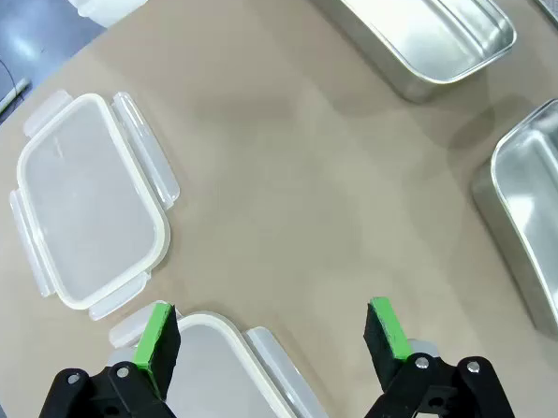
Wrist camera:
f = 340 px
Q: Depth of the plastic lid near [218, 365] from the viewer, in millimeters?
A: approximately 242 millimeters
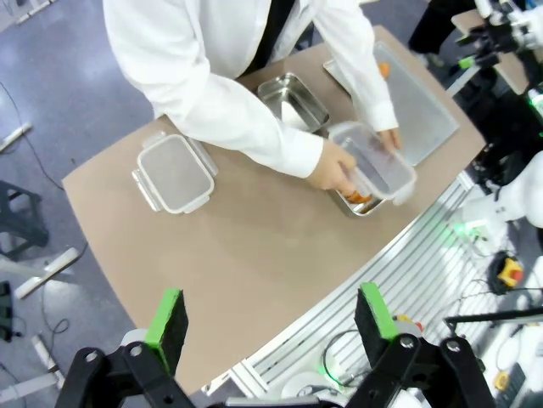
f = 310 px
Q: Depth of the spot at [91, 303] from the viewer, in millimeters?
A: approximately 1326 millimeters
